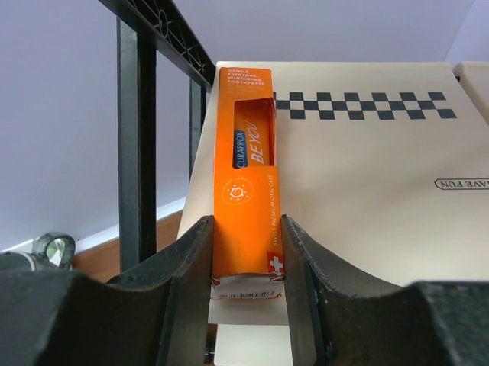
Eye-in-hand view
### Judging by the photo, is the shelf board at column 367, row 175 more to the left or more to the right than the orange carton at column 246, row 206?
right

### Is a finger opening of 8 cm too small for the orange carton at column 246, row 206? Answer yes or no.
no

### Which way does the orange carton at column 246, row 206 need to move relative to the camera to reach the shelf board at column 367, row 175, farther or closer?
farther

